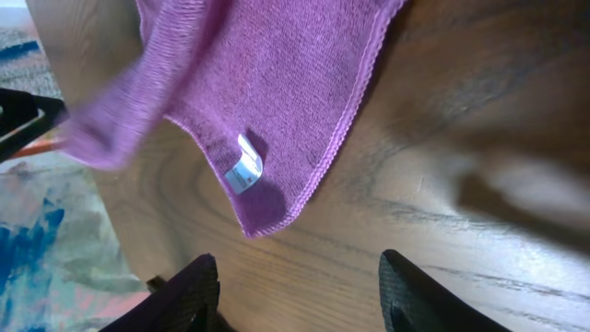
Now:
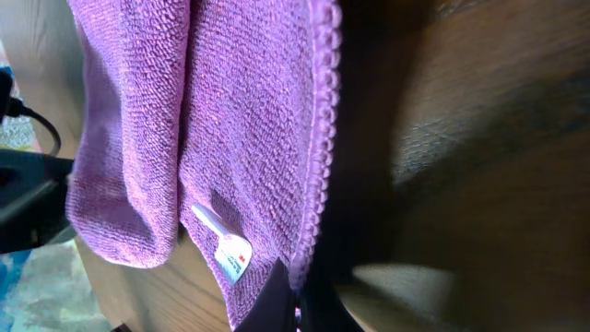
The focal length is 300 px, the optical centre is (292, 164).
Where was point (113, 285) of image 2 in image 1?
[149, 241]
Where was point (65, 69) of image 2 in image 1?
[115, 46]
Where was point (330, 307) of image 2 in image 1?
on the gripper
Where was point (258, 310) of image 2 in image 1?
on the gripper
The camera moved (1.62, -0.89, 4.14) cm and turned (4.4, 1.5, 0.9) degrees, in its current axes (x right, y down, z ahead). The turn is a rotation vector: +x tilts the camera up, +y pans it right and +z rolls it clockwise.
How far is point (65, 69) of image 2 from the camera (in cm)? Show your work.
In image 1: (115, 46)
Lens distortion: small
Without the rotation = (115, 46) rotated by (-4.4, -1.5, -0.9) degrees = (107, 73)
Parallax in x = 107 − 65 = 42 px
Pixels from centre = 107 − 292 = -185 px
Depth = (focal length × move right − pixels from centre × move ahead) / parallax = (300 × 1.62 − (-185) × 4.14) / 42 = (486 − (-765.9)) / 42 = 1251.9 / 42 = 29.8 cm
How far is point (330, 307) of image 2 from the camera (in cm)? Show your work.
In image 1: it moves with the camera, so can't triangulate
Depth by eye ≈ 6.0 cm
